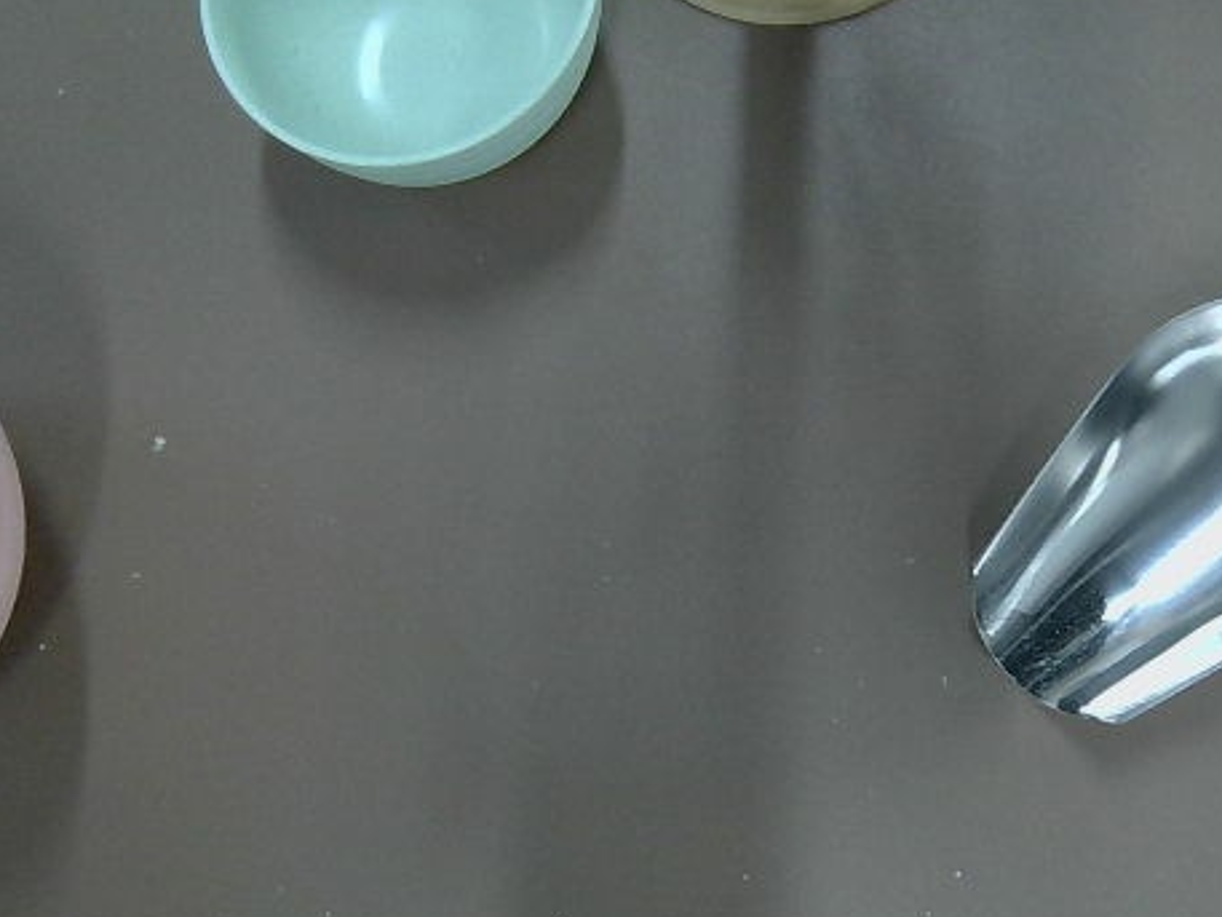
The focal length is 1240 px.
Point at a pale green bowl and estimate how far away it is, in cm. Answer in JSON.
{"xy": [399, 76], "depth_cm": 44.7}
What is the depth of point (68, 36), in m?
0.472
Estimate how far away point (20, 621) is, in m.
0.445
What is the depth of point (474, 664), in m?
0.430
